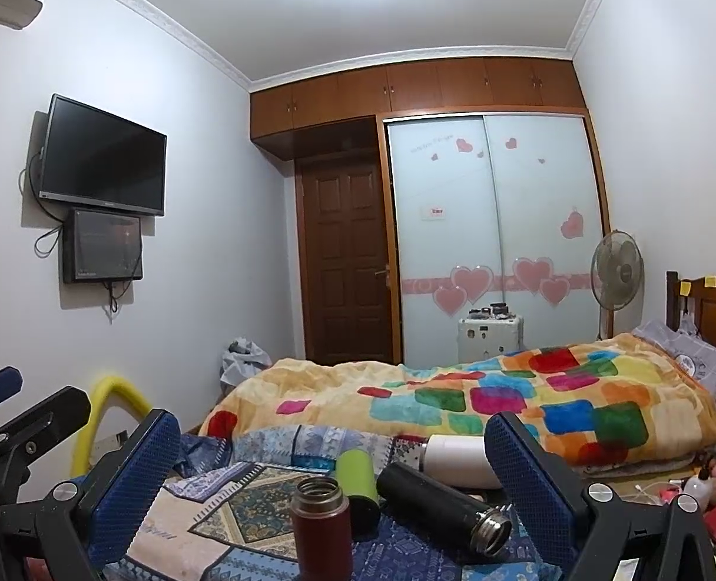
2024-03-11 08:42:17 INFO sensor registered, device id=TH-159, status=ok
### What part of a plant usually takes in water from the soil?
The roots usually take in water from the soil.

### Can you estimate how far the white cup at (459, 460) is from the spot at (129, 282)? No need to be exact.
roughly 154 cm

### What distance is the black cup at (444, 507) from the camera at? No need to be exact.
roughly 37 cm

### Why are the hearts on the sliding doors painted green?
The hearts on the sliding doors are actually pink, not green.

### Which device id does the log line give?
The log line gives the device id TH-159.

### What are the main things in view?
Bottles, patterned cloths, a bed, a fan, a wall-mounted screen, a door and a wardrobe.

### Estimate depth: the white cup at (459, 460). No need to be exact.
roughly 48 cm

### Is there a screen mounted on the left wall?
Yes, a dark flat screen is mounted on the left wall.

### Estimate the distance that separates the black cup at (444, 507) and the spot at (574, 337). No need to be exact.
roughly 220 cm

